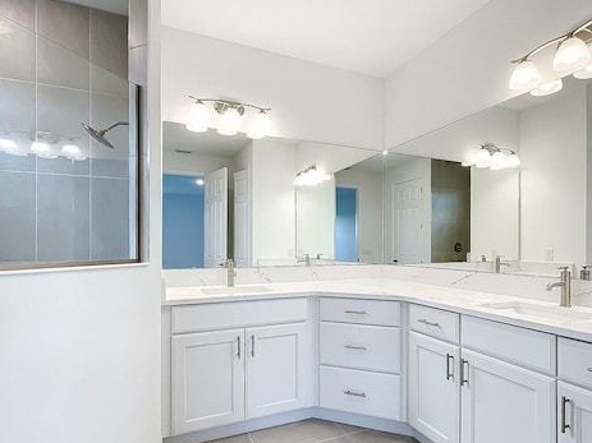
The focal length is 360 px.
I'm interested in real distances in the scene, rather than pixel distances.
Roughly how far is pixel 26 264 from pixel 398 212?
240 centimetres

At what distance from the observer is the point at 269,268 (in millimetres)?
2670

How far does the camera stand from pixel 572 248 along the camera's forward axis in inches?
66.6

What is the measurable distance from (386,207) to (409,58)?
46.4 inches

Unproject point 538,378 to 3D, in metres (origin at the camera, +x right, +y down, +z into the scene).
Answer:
(0.91, 0.59, 1.26)

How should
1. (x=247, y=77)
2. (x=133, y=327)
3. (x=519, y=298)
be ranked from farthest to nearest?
(x=247, y=77), (x=519, y=298), (x=133, y=327)

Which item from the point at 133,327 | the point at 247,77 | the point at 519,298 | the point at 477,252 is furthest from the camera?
the point at 247,77

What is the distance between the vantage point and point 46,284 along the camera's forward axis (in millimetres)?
1316

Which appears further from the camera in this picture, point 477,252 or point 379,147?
point 379,147

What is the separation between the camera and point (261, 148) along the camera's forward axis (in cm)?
274

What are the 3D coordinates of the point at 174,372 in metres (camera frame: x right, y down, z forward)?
(-0.63, 0.80, 1.87)

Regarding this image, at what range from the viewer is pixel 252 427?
211 centimetres

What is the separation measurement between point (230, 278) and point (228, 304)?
1.61ft

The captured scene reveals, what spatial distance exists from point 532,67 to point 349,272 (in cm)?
181

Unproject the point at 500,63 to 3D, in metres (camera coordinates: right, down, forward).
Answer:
(1.22, -0.94, 2.13)

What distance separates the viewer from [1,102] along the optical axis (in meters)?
1.74

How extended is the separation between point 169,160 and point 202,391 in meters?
1.48

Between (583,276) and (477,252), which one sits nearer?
(583,276)

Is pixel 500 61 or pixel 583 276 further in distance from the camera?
pixel 500 61

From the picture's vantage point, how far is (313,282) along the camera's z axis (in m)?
2.71

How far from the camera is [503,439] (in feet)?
4.54

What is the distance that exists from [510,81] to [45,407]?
104 inches

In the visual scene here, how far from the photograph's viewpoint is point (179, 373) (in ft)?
6.18
